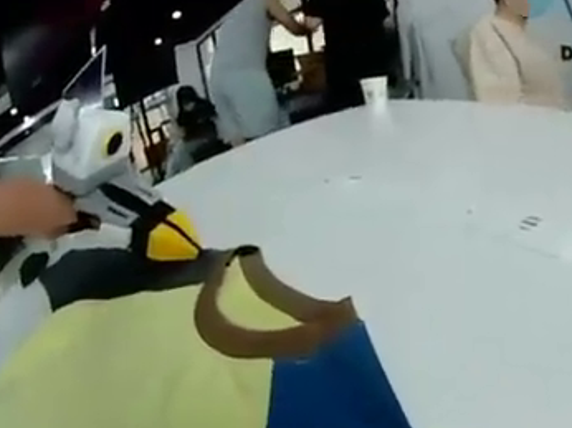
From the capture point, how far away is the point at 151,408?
160 mm

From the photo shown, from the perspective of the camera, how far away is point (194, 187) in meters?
0.59

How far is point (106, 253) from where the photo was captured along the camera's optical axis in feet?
1.40

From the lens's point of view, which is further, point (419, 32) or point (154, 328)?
point (419, 32)

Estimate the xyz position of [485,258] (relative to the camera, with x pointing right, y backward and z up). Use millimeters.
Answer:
(124, -193, -26)

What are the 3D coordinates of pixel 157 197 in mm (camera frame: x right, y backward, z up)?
(-136, -352, 22)

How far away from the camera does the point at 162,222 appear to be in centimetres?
32.2

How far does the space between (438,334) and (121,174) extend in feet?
1.08

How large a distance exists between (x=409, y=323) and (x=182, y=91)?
350.9 centimetres

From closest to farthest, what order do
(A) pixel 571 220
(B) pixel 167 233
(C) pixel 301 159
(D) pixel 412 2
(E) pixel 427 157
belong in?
(A) pixel 571 220 < (B) pixel 167 233 < (E) pixel 427 157 < (C) pixel 301 159 < (D) pixel 412 2

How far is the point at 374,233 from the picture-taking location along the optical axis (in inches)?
10.31

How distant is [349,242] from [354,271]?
4.1 centimetres

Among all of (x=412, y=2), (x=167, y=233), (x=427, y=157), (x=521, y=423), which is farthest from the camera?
(x=412, y=2)

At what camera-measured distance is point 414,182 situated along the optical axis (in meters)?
0.34

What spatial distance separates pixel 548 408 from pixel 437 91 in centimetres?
260.6

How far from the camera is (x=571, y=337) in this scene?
0.12 m

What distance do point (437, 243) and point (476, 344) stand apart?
0.323 ft

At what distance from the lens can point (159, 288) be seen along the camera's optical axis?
28.1cm

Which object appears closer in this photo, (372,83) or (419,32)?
(372,83)

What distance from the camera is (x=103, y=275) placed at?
1.185 ft

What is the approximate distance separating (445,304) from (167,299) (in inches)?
7.94

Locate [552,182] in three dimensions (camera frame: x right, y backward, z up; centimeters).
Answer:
(25.0, -26.7, 4.3)

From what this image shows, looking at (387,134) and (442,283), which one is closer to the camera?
(442,283)
